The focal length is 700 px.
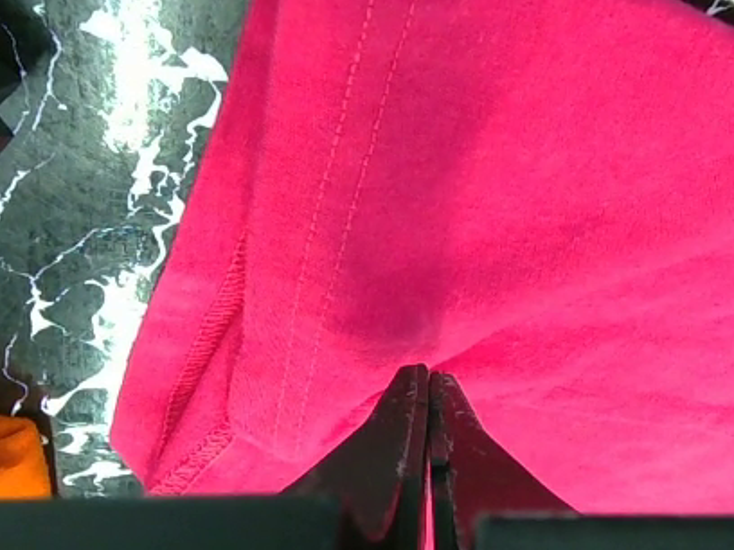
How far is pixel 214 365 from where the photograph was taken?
18.1 centimetres

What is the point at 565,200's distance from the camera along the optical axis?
5.87 inches

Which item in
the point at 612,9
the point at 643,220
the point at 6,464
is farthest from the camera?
the point at 6,464

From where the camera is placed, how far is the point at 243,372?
17.3cm

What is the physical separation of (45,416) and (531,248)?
0.144 m

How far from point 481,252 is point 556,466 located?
0.355ft

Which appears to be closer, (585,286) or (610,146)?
(610,146)

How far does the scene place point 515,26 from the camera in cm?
12.2

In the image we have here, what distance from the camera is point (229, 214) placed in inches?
6.12

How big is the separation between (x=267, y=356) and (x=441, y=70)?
0.080 meters

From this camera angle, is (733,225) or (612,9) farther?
(733,225)

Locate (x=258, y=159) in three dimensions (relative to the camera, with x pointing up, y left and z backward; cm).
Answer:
(2.3, 2.1, -14.4)

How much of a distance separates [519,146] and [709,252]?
0.060m

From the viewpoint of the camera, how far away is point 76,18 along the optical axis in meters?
0.130

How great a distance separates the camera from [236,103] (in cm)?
13.9

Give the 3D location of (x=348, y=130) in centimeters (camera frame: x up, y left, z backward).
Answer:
(2.8, 0.3, -13.5)

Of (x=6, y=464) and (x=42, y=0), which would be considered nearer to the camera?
(x=42, y=0)

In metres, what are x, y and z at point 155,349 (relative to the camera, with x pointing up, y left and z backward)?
(-0.019, 0.054, -0.186)

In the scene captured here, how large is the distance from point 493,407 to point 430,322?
0.050 meters

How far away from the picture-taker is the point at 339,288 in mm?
160

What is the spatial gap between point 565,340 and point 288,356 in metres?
0.072

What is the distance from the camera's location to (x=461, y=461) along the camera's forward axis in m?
0.086

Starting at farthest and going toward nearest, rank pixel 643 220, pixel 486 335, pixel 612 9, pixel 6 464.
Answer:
1. pixel 6 464
2. pixel 486 335
3. pixel 643 220
4. pixel 612 9
